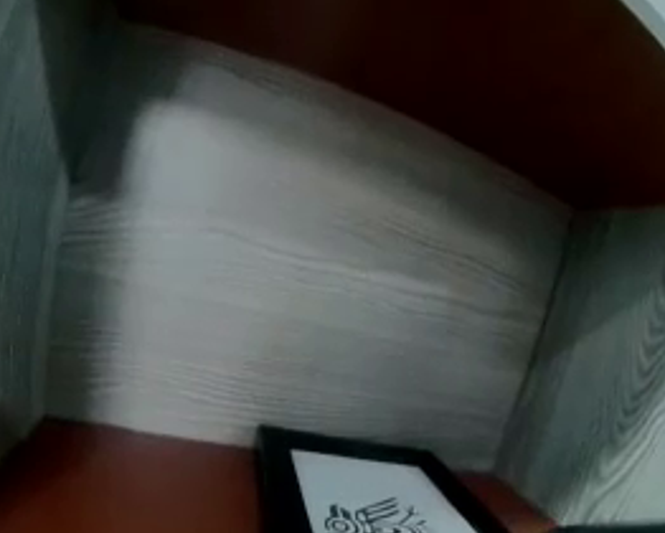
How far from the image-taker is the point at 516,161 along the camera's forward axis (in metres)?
0.216

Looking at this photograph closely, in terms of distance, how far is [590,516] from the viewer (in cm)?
16.5

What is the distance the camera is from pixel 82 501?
11.0cm

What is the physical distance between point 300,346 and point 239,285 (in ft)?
0.145

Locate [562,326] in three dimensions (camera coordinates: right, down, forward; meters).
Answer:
(0.157, 0.035, 0.237)

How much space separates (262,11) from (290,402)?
7.16 inches

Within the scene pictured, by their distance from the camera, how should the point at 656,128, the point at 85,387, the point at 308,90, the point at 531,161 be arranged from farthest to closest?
the point at 531,161
the point at 308,90
the point at 85,387
the point at 656,128

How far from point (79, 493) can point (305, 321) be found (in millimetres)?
130

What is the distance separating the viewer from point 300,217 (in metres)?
0.191

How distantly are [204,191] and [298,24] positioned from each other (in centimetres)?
8.3

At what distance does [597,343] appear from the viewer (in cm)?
20.8

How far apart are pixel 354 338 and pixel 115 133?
0.154 meters

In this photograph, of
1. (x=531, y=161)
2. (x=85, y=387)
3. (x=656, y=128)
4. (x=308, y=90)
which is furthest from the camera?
(x=531, y=161)

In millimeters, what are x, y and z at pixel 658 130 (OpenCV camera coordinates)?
(134, -64, 134)

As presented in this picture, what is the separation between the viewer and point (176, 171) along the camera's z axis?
17.2cm

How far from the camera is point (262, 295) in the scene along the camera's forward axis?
0.187 meters

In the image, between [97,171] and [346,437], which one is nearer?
[97,171]

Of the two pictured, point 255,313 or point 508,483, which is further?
point 508,483

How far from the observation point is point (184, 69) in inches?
6.72

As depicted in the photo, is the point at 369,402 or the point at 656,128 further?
the point at 369,402

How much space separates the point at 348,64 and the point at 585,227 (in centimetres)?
18.7

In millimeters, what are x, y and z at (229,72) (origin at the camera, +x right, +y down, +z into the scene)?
(-48, -94, 177)

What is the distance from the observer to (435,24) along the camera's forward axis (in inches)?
5.23
